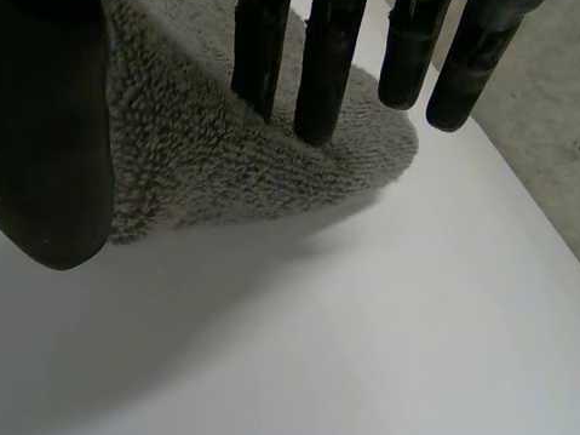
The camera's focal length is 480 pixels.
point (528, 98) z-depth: 0.639 m.
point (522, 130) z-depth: 0.648 m.
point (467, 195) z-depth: 0.516 m.
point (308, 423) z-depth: 0.280 m.
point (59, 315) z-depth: 0.234 m.
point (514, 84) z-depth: 0.648 m.
